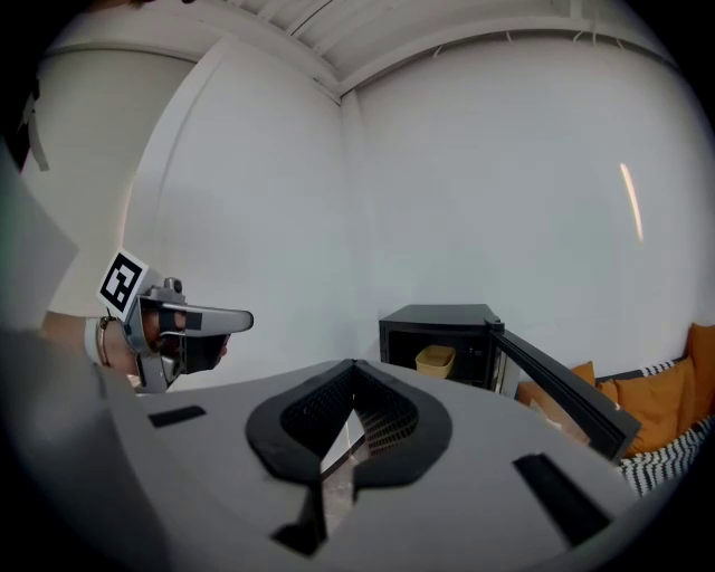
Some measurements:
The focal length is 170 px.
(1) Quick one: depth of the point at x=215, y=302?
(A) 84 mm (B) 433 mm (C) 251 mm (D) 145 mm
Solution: (B) 433 mm
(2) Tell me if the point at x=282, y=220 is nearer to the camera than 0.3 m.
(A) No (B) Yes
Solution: (A) No
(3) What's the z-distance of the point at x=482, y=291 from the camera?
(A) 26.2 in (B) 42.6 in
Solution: (A) 26.2 in
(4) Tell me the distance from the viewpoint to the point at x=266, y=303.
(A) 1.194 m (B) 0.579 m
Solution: (B) 0.579 m
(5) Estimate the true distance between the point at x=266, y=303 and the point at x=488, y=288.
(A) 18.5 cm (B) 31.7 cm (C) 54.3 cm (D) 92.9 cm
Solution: (D) 92.9 cm
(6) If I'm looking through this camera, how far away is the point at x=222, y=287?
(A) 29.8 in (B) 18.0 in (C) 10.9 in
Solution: (B) 18.0 in
